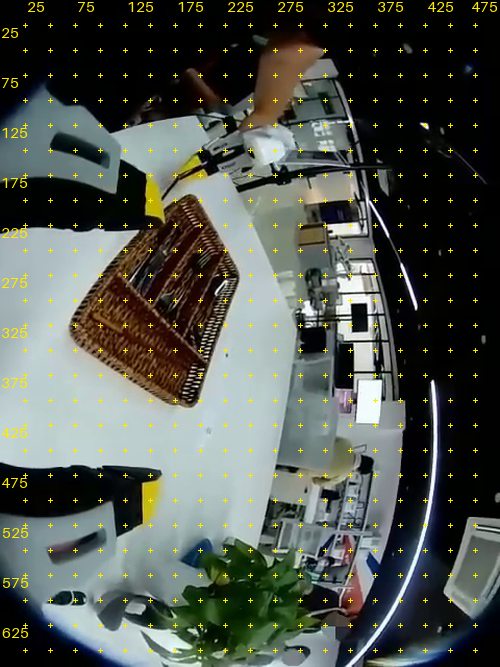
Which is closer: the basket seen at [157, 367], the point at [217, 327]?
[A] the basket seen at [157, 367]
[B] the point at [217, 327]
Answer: [A] the basket seen at [157, 367]
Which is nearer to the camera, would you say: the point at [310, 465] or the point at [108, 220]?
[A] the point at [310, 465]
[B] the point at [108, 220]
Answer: [B] the point at [108, 220]
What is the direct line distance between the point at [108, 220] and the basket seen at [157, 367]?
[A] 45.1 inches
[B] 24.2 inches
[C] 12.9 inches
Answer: [C] 12.9 inches
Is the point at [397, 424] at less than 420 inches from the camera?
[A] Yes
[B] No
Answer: [A] Yes
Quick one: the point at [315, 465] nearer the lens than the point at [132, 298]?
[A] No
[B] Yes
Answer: [A] No
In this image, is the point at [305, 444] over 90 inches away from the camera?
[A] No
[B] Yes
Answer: [A] No
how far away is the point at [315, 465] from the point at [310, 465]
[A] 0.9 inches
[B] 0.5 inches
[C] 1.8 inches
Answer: [A] 0.9 inches
